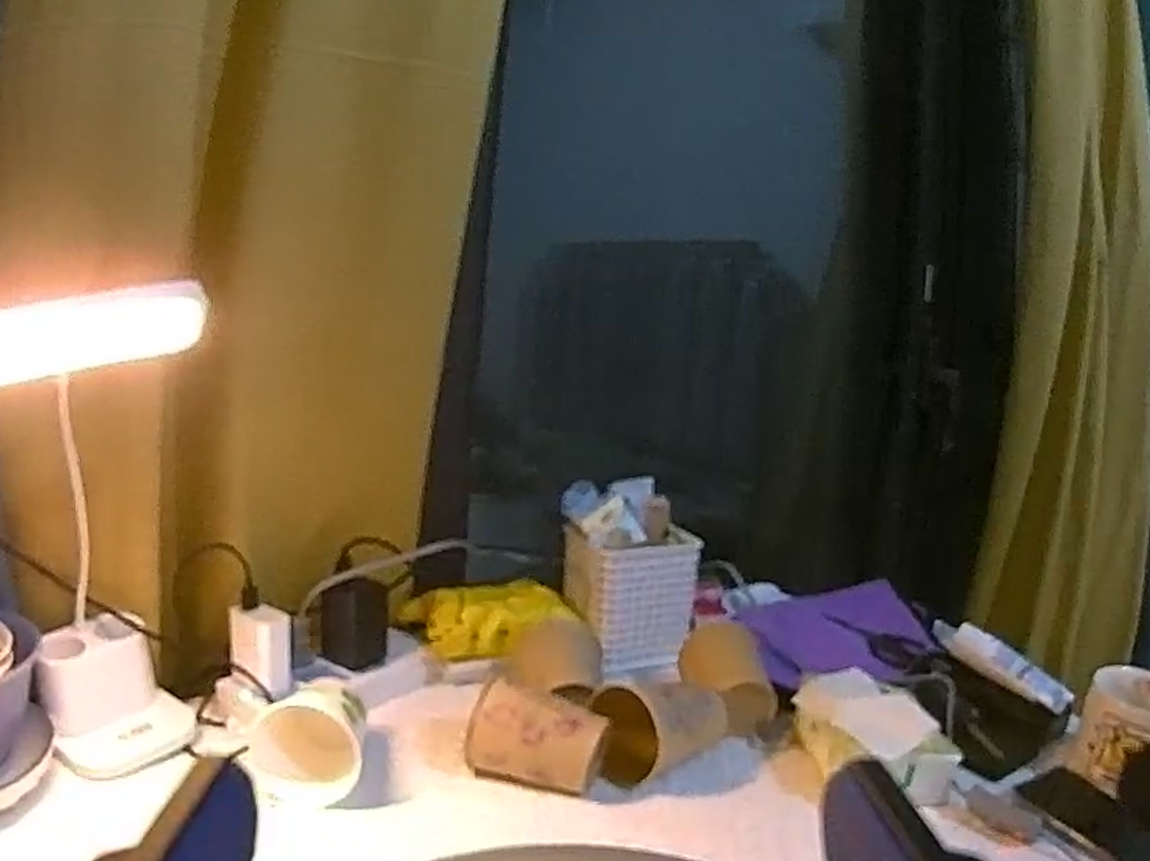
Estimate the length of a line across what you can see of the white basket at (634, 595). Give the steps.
True size ~ 11.1 cm
Opposite edges: (569, 601), (693, 602)
Size in pixels = sqrt((693 - 569)**2 + (602 - 601)**2) = 124 px
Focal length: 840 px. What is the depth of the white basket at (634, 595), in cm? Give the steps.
Distance from the camera = focal length * true size / size in pixels = 840 * 11.1 / 124 = 75.2 cm
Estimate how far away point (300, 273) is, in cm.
56.3
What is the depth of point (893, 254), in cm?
117.4
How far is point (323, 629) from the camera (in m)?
0.649
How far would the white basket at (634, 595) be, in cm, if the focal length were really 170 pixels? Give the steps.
Distance from the camera = focal length * true size / size in pixels = 170 * 11.1 / 124 = 15.2 cm
